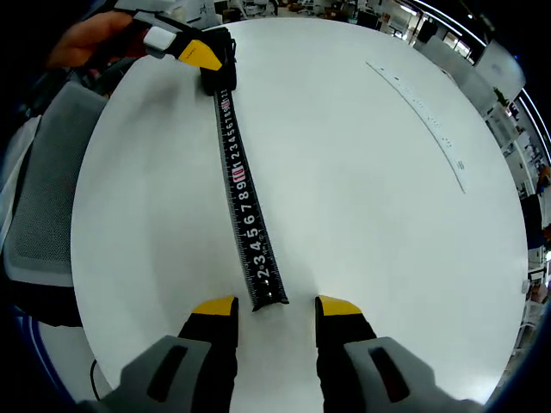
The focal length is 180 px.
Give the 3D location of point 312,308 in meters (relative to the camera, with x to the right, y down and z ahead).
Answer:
(0.026, 0.074, 0.125)

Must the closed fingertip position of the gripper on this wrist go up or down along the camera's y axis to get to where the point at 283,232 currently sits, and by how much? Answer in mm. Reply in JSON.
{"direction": "up", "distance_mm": 45}

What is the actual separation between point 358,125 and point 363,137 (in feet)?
0.070

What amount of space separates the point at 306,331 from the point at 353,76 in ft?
1.286

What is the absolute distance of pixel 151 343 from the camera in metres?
0.102

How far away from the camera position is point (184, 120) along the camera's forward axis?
0.187 meters

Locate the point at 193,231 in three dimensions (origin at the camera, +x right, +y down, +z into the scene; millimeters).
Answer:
(-72, 16, 142)

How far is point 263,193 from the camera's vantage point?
156 mm

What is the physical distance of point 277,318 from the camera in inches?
4.79

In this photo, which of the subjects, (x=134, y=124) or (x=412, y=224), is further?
(x=134, y=124)

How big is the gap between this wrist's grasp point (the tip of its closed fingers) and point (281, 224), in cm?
5.6

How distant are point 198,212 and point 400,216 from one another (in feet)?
0.634

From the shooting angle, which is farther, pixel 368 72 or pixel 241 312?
pixel 368 72

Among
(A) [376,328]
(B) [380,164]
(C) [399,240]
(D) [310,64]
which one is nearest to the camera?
(A) [376,328]

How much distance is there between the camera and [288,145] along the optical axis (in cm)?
17.6

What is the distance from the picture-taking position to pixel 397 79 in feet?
0.925

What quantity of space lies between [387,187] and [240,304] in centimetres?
17.8

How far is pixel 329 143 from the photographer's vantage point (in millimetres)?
180

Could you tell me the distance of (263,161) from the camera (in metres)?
0.168

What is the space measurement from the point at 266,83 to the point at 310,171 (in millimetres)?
166

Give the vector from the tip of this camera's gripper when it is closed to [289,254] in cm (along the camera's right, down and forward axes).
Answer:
(0.5, -2.9, 1.4)

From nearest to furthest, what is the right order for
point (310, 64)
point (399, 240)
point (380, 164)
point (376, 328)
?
point (376, 328), point (399, 240), point (380, 164), point (310, 64)

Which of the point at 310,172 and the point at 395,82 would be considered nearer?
the point at 310,172

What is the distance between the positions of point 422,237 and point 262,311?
0.572 ft

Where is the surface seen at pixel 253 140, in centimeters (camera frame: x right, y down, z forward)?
(-2.6, -7.4, 17.7)

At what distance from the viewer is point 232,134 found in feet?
0.553

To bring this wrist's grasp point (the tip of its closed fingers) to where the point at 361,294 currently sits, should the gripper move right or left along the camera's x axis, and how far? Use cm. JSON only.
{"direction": "right", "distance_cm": 6.4}
